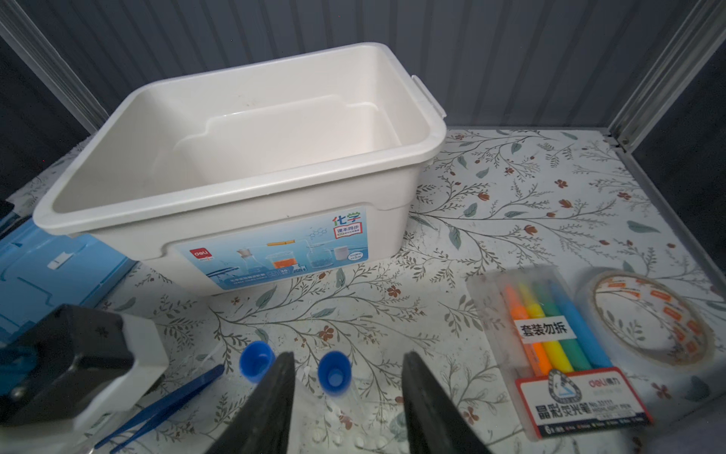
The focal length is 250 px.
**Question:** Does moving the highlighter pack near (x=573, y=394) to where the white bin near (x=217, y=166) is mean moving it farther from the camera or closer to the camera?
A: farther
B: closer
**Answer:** A: farther

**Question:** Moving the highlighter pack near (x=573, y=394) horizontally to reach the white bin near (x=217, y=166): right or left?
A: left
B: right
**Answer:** A: left

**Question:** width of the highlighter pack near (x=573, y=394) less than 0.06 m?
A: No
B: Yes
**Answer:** A: No

